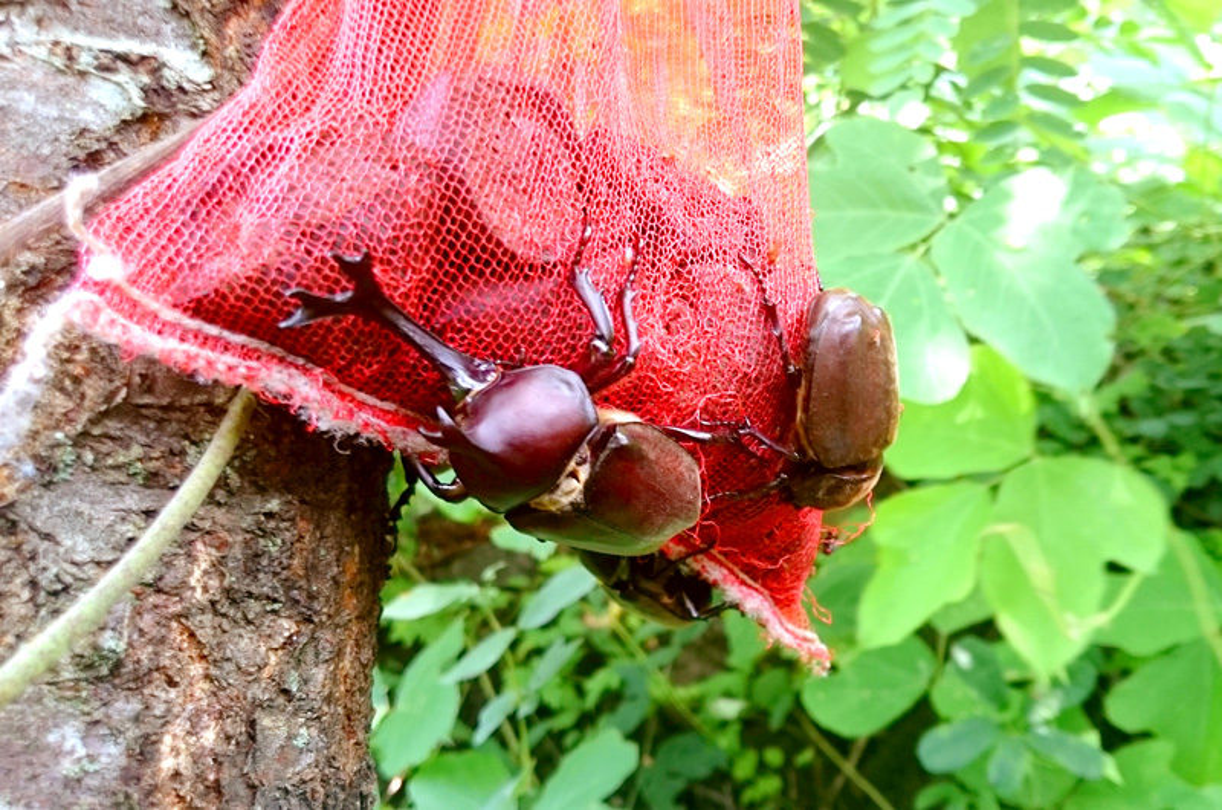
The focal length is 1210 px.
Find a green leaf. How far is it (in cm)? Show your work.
Position in the image: (1065, 550)
Edge pixels: (1015, 647), (1111, 463)
Size in pixels = √((1111 - 1015)² + (647 - 463)²) = 208 px
Physical size ≈ 8.0 cm
Depth = focal length · physical size / size in pixels = 1210 · 8.0 / 208 = 46.5 cm
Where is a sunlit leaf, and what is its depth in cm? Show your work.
Position in the image: (1028, 280)
Edge pixels: (989, 191), (1079, 390)
Size in pixels = √((1079 - 989)² + (390 - 191)²) = 218 px
Physical size ≈ 8.0 cm
Depth = focal length · physical size / size in pixels = 1210 · 8.0 / 218 = 44.4 cm
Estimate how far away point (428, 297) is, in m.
0.294
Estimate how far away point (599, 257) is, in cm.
31.4
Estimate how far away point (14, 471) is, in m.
0.271
